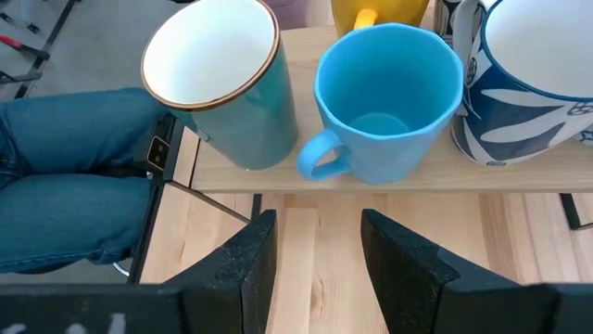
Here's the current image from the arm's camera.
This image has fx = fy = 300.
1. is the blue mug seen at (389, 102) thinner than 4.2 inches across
Yes
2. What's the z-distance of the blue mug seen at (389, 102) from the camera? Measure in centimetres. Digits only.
26.8
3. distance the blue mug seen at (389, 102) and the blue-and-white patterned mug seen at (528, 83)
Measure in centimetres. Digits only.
12.1
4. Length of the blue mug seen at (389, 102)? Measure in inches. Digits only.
4.8
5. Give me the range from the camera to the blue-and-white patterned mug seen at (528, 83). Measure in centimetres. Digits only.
15.4
